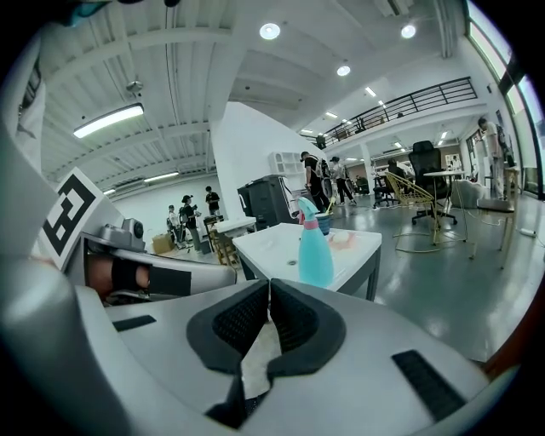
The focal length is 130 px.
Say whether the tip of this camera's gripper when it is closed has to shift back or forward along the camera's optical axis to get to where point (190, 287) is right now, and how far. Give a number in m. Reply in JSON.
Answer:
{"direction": "back", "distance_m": 0.024}

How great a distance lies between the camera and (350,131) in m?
4.53

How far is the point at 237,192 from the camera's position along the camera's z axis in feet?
7.11

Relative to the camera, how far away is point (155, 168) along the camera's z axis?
3041 mm

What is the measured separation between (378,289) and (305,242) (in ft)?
2.81

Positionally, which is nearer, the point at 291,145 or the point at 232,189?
the point at 232,189

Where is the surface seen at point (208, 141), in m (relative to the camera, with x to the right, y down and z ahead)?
(-1.480, -1.741, 2.601)

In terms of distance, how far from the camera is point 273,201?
194.4 cm

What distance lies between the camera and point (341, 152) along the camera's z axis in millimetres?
5126

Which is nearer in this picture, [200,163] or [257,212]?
[257,212]

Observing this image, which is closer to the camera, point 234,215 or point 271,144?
point 234,215

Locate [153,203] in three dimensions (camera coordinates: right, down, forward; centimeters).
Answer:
(-428.4, -46.4, 371.2)

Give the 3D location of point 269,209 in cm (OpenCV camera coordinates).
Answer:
(-2.8, -10.6, 199.9)

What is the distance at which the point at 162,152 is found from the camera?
256.5cm

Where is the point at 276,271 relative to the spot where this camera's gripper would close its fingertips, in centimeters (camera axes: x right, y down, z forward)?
(2.2, 11.3, 26.1)

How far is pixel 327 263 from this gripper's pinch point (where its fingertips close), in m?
0.20

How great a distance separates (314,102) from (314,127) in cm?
132.5

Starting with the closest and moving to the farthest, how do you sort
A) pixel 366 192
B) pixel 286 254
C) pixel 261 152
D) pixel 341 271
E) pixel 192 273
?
pixel 192 273
pixel 341 271
pixel 286 254
pixel 261 152
pixel 366 192

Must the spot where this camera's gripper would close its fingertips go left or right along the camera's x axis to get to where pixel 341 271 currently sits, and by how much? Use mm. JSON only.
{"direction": "right", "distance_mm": 185}

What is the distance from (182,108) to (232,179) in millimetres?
1589

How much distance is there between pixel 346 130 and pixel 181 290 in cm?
704.3

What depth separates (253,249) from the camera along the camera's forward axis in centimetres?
59.1

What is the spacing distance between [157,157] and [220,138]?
92.21 inches

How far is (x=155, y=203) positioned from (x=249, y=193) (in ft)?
13.69

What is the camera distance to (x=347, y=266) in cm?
30.5

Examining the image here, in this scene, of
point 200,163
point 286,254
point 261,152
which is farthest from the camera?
point 200,163

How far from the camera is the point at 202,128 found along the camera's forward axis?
2.14m
